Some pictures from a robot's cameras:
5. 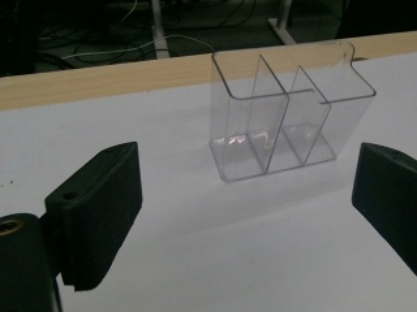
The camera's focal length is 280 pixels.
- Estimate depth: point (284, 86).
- approx. 26.5 centimetres
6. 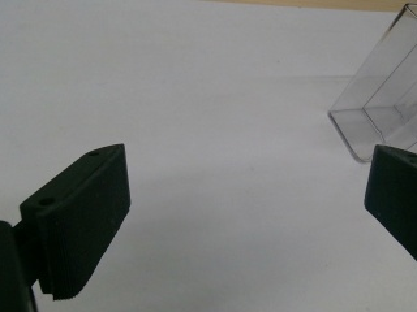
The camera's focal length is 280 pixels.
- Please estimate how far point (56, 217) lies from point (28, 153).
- approx. 14.3 centimetres
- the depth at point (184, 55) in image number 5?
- approx. 147.3 centimetres
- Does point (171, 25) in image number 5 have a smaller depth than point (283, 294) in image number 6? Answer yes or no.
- no
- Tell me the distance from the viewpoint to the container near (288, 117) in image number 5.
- approx. 21.3 centimetres
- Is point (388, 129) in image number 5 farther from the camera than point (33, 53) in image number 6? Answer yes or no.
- yes
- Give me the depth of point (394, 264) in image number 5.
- approx. 21.9 centimetres
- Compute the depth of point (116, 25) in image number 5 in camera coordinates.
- approx. 162.3 centimetres
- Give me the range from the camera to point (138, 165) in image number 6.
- approx. 19.0 centimetres
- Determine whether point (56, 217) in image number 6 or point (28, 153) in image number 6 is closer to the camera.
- point (56, 217) in image number 6
